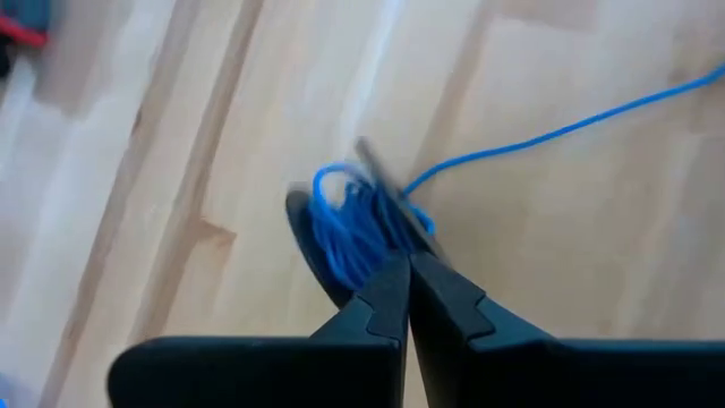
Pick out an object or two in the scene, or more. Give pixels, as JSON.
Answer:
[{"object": "strand", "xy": [566, 130]}, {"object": "cord", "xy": [380, 232]}]

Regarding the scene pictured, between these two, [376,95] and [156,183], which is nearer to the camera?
[376,95]

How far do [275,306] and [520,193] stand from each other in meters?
0.125

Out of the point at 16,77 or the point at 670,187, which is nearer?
the point at 670,187

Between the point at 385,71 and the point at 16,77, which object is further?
the point at 16,77

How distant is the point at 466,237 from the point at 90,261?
8.11 inches

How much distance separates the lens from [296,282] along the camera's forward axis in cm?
17.7

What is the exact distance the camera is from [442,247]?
164 millimetres

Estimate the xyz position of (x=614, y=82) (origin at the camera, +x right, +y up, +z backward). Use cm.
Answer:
(10.6, 5.3, -15.4)

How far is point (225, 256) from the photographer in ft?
0.613

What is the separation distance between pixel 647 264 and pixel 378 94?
0.445 ft

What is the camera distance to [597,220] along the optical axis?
0.151 m

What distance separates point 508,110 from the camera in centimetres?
16.3

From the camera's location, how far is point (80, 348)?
20.2 cm

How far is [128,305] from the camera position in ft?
0.647

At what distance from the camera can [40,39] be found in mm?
219

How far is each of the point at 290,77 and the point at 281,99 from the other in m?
0.012

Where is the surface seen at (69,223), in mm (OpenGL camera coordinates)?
(-172, -9, -211)
